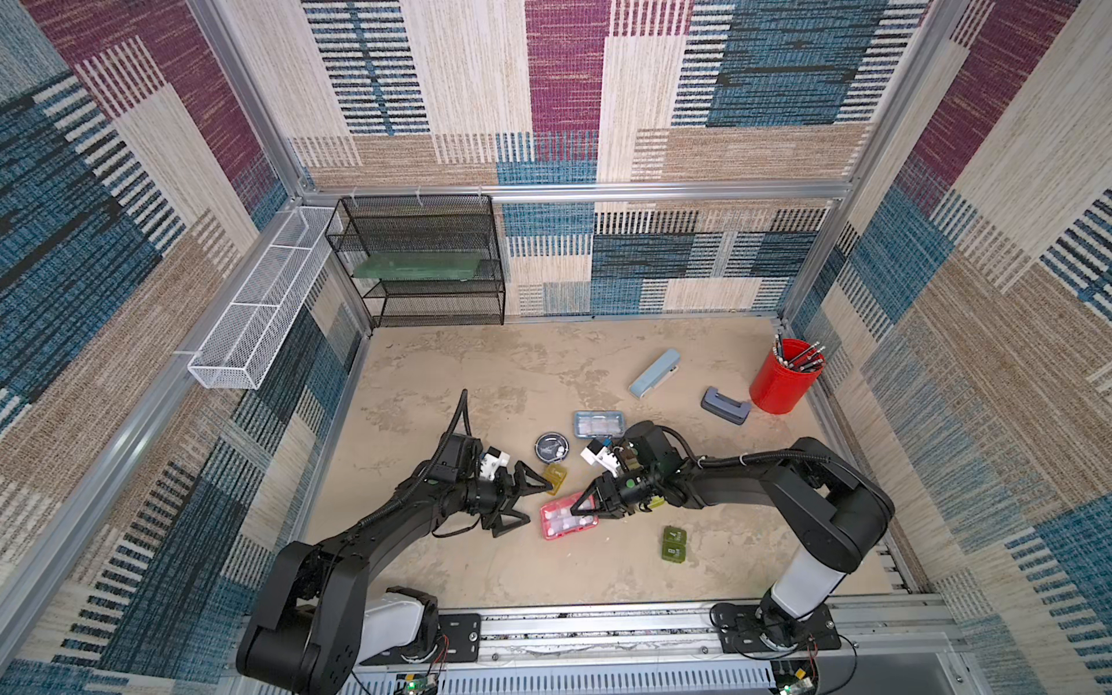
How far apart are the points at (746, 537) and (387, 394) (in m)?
0.866
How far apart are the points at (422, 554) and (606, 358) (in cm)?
62.3
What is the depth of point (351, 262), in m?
1.105
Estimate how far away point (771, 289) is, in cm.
122.1
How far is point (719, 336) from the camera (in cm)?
119.3
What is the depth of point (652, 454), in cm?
75.2
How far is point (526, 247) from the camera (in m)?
1.101
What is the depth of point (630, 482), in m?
0.785
